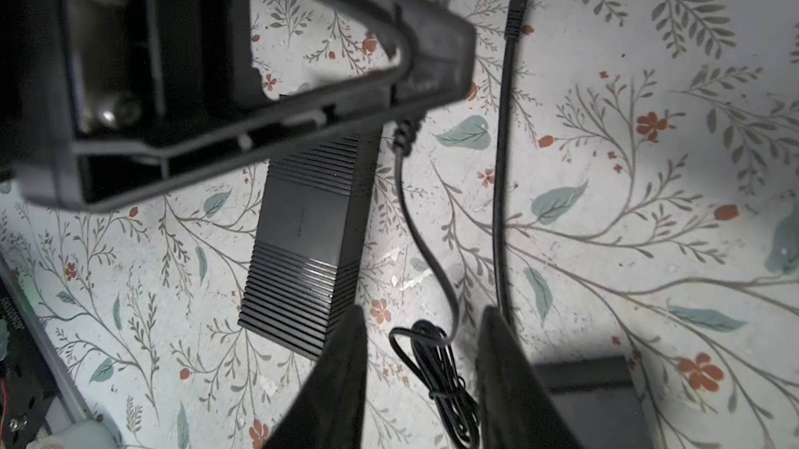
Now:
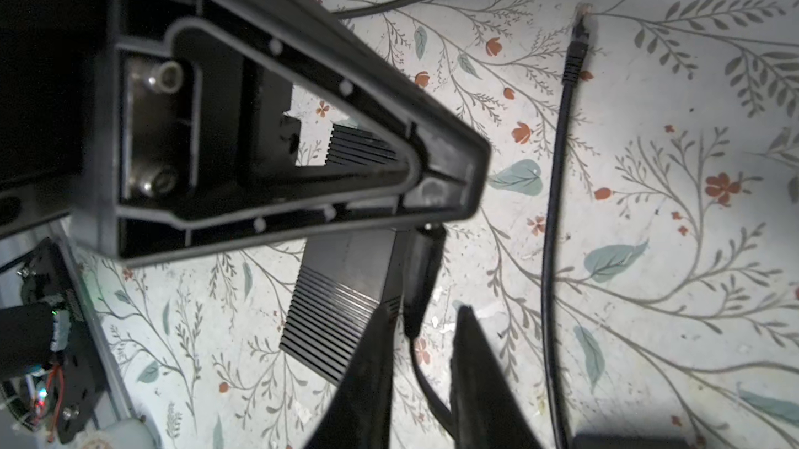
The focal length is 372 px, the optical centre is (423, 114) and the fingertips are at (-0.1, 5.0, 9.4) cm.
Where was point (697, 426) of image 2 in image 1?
[633, 342]
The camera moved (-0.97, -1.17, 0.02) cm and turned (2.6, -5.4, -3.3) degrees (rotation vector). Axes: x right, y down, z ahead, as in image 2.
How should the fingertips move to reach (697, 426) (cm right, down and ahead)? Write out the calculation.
Same point in image 1: (633, 342)
Lens distortion: small, but non-square pixels can throw off triangulation
Depth ≈ 16.3 cm
Right of the camera ≈ 12.1 cm
Down from the camera ≈ 12.8 cm
Offset = (right, down, depth) - fingertips = (12.1, 12.8, 16.3) - (-0.1, 5.0, 9.4) = (12.2, 7.8, 6.9) cm
Between the fingers? no
